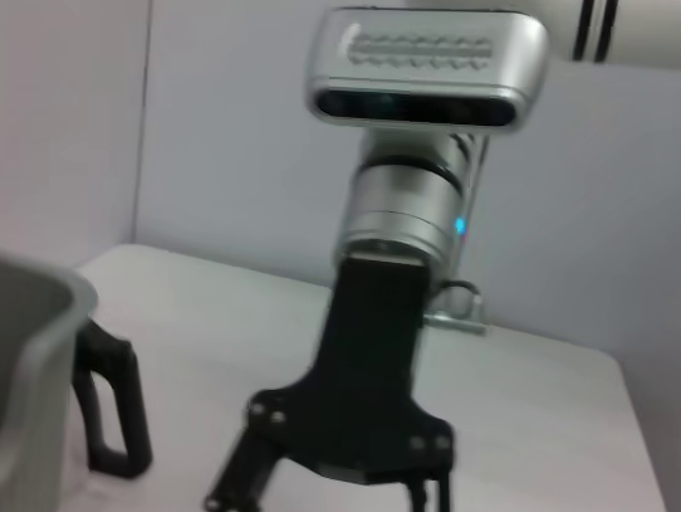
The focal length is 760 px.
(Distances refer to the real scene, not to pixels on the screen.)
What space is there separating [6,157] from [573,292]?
22.59 inches

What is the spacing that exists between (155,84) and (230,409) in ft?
1.399

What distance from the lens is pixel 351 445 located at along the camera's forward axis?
12.66 inches

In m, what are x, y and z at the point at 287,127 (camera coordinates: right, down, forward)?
(-0.059, -0.143, 0.850)

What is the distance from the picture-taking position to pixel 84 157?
776mm

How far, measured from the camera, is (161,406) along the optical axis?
1.954 feet

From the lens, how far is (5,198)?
0.663 m

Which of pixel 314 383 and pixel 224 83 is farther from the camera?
pixel 224 83

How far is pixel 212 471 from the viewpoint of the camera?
0.532m

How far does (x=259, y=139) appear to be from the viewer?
0.861 metres

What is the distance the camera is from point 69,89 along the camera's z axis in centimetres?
72.2

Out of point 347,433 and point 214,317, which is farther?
point 214,317

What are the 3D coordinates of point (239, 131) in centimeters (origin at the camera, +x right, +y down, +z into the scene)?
(-11.4, -14.1, 86.3)

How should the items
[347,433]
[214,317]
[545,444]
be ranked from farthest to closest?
1. [214,317]
2. [545,444]
3. [347,433]

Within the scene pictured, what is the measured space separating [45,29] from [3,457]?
0.498 m

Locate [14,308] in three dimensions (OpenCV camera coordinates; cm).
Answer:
(-15.1, 2.4, 35.3)

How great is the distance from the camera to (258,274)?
0.878 m

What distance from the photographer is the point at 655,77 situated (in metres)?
0.747

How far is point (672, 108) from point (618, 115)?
0.048 meters

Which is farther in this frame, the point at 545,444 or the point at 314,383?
the point at 545,444

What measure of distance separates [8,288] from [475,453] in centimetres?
39.4

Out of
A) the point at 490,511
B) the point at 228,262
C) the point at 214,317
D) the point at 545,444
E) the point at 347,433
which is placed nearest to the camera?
the point at 347,433

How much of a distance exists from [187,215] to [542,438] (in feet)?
1.568
